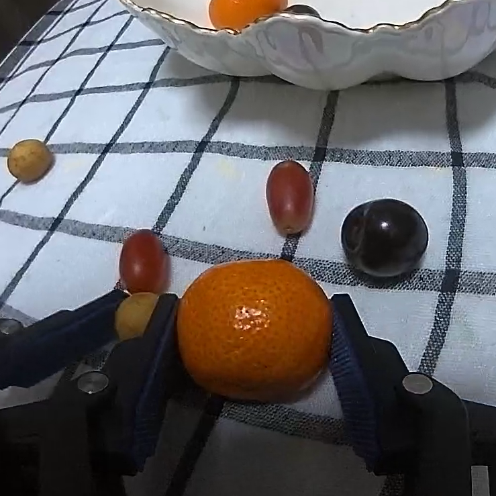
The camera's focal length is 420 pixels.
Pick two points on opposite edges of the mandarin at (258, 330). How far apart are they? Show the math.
Real span: about 4.1 cm
Edges: (176, 330), (331, 330)
Span in the image = 331 - 176 = 155 px
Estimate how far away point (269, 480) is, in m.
0.103
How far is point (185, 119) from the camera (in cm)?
21.9
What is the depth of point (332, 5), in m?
0.238
